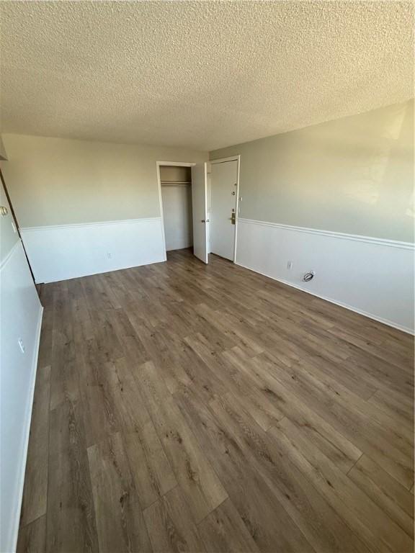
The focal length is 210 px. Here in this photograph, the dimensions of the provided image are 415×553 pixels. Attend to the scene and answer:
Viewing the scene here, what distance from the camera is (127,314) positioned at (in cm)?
271

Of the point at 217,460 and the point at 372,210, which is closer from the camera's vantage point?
the point at 217,460

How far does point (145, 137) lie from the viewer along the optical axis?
10.8ft

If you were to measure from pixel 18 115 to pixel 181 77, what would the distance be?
1.94 m

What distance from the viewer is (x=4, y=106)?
1.98 meters

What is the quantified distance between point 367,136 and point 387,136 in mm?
196

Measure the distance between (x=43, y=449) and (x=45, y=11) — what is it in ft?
7.57

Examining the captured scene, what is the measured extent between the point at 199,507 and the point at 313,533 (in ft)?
1.77

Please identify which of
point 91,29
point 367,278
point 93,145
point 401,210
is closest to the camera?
point 91,29

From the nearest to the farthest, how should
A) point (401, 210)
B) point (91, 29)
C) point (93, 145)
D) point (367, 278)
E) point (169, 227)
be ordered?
point (91, 29)
point (401, 210)
point (367, 278)
point (93, 145)
point (169, 227)

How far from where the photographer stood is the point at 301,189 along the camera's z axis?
9.84 feet

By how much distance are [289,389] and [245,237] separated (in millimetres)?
2936

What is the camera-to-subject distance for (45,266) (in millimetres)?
3545

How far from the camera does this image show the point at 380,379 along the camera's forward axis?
177 centimetres

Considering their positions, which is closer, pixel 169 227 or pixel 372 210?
pixel 372 210

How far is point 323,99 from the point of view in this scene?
195cm

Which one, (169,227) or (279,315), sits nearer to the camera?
(279,315)

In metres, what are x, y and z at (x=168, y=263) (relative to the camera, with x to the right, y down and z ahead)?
(-0.83, -0.27, 4.54)

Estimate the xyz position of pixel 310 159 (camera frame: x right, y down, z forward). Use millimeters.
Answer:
(1385, -1569, 2824)

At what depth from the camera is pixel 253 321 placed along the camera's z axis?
255 centimetres

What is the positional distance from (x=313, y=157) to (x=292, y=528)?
11.3ft

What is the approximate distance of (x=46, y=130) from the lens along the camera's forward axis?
278 centimetres

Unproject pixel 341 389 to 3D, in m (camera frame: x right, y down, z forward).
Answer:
(1.07, 0.90, 1.68)
